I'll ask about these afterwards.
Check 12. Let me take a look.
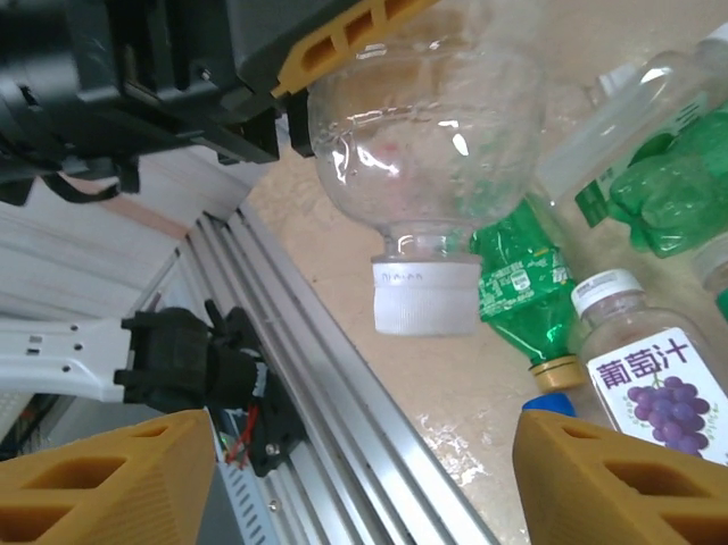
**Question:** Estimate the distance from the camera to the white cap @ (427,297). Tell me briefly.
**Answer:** Somewhere near 120 mm.

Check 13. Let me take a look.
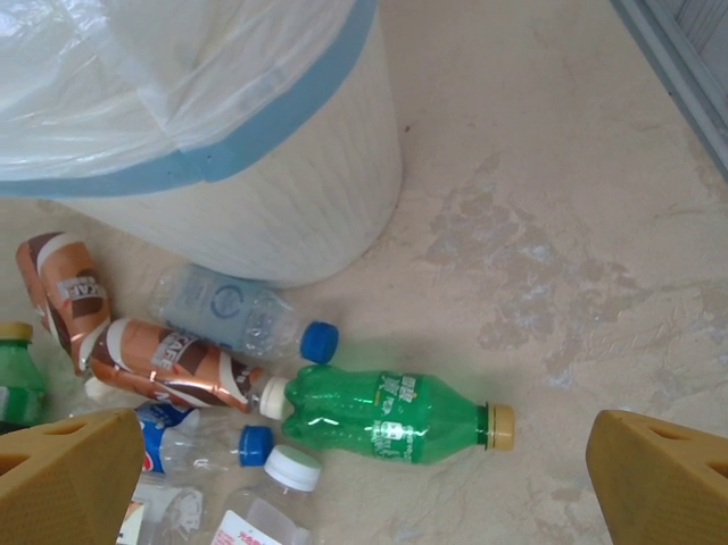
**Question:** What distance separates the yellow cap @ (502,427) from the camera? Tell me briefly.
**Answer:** Depth: 292 mm.

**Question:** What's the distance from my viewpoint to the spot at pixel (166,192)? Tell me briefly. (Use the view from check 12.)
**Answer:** Looks like 655 mm.

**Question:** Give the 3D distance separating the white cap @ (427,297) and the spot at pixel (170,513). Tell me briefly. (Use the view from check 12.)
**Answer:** About 75 mm, straight-line.

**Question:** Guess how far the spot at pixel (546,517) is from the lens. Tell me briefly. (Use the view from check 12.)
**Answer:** Approximately 78 mm.

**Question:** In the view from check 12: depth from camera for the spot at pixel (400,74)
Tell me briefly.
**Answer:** Approximately 112 mm.

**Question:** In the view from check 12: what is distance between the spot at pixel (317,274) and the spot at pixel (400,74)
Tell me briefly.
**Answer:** My estimate is 390 mm.

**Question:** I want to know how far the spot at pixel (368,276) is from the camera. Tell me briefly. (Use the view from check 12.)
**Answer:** I'd estimate 449 mm.

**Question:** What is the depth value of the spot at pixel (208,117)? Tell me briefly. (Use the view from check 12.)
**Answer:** The depth is 115 mm.

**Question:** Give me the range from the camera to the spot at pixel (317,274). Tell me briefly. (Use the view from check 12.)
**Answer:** It's about 494 mm away.

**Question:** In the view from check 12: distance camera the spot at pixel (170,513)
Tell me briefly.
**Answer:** I'd estimate 75 mm.

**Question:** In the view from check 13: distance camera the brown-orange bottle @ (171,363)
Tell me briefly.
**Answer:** Around 351 mm.

